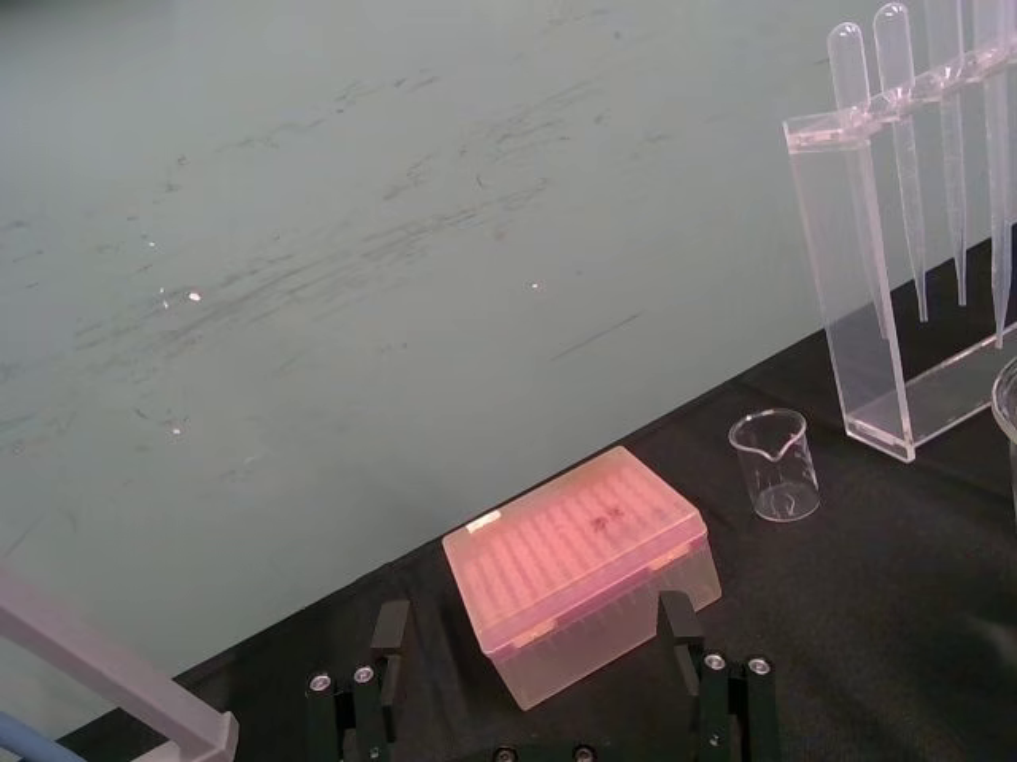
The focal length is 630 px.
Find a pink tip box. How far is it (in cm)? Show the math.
Location: (580, 562)
Endpoints: (474, 629), (697, 511)
Span in pixels = √((697 - 474)² + (629 - 511)²) = 252 px
Actual span ≈ 11.4 cm
Distance from the camera = focal length · actual span / span in pixels = 630 · 11.4 / 252 = 28.5 cm
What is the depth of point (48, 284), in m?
0.539
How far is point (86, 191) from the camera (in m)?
0.528
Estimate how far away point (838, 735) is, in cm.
22.2
